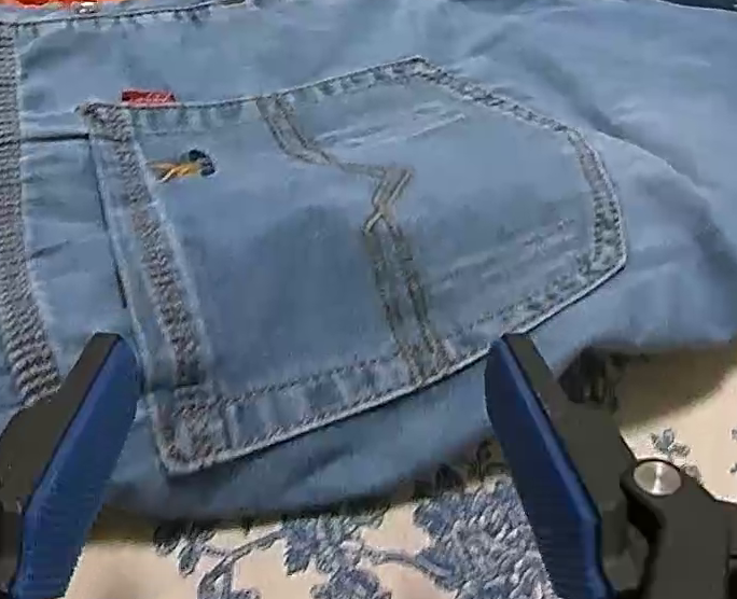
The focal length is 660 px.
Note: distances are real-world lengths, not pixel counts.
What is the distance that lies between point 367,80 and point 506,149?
2.53 inches

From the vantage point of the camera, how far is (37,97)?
0.206 meters

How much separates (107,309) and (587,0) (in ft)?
0.998

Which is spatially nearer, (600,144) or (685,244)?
(685,244)

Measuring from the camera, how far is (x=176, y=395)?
0.490 feet

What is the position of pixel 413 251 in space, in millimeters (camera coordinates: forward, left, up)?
(181, -12, 13)

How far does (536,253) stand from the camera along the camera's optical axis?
18.5 centimetres

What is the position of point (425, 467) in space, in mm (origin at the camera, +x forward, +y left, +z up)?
(164, -14, -42)

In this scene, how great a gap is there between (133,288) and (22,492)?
0.298 feet

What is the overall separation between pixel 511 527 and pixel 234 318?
0.089 meters

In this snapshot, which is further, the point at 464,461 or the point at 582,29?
the point at 582,29

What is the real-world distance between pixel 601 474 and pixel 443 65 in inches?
8.19

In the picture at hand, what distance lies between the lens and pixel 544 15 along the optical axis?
12.04 inches

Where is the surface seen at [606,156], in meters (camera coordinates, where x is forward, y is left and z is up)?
(0.211, -0.080, 0.045)

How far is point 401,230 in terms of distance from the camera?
0.183m

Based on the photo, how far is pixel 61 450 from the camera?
0.082m

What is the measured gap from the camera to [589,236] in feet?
0.619

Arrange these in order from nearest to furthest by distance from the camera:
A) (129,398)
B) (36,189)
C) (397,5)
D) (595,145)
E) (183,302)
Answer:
1. (129,398)
2. (183,302)
3. (36,189)
4. (595,145)
5. (397,5)

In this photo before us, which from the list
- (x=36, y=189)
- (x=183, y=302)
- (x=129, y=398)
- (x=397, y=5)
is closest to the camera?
(x=129, y=398)

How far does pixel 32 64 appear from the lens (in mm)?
213

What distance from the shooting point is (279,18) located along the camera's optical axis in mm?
261

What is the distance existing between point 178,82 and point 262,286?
107 millimetres

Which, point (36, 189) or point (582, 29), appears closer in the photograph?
point (36, 189)
